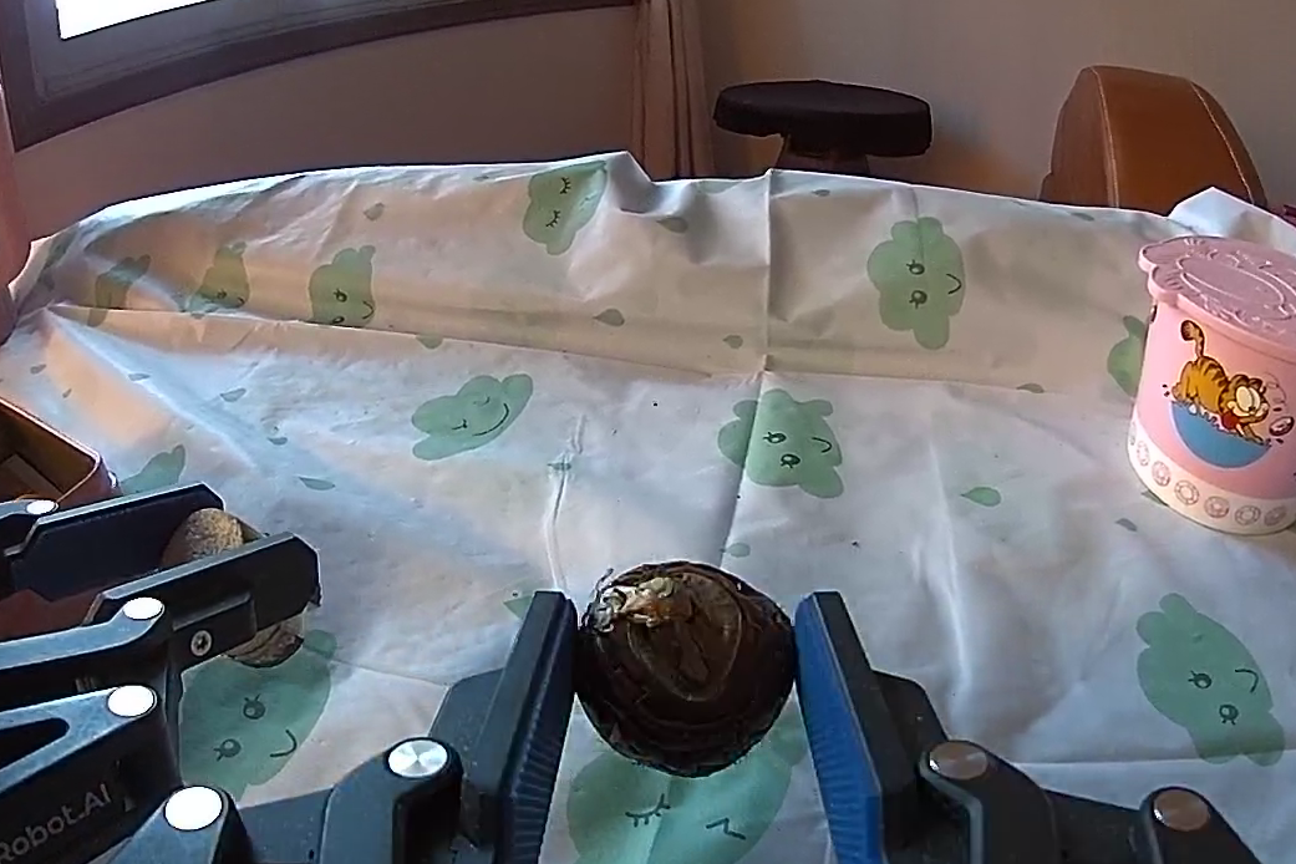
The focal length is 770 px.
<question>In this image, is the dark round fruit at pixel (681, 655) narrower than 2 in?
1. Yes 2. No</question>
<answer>1. Yes</answer>
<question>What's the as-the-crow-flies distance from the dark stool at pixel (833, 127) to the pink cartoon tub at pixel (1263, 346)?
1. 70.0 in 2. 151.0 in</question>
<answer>1. 70.0 in</answer>
